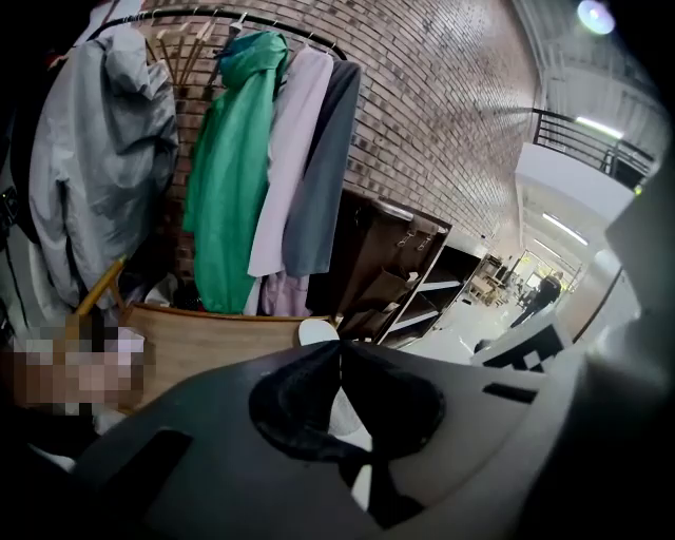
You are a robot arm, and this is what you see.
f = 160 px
I want to know how far the spot at pixel [295, 148] is from the camera. (Unit: centimetres) -> approx. 26.1 cm
Would the spot at pixel [210, 349] be farther from the viewpoint than the spot at pixel [273, 309]? Return a boolean. -> false
Which is nearest the camera out of the spot at pixel [435, 138] and the spot at pixel [423, 238]? -> the spot at pixel [423, 238]
